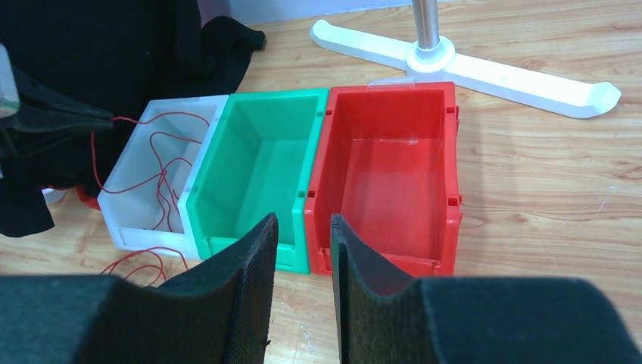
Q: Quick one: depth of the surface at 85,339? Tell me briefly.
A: Relative to the camera, the surface at 85,339 sits at a depth of 3.0 centimetres.
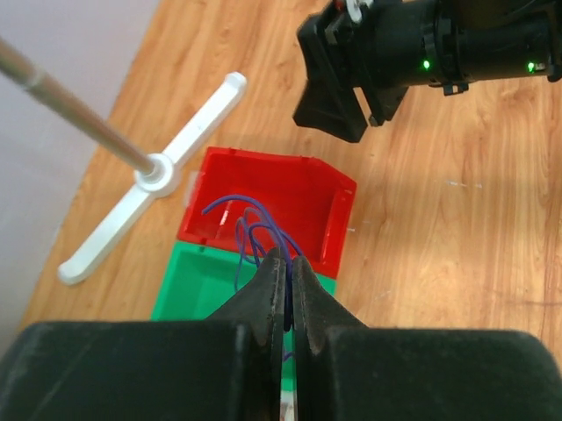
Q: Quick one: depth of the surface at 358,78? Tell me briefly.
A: Relative to the camera, the surface at 358,78 sits at a depth of 26.9 centimetres.
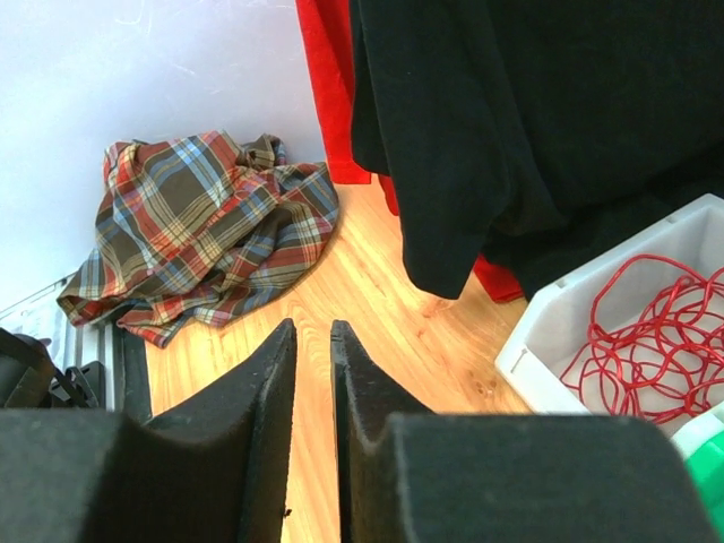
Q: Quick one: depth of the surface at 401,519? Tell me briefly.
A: Relative to the camera, the surface at 401,519 sits at a depth of 3.2 centimetres.
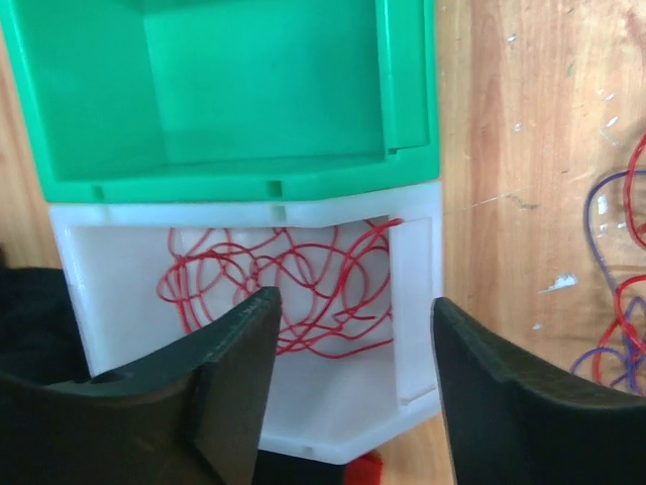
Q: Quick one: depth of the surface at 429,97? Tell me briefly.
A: Relative to the camera, the surface at 429,97 sits at a depth of 18.0 centimetres.
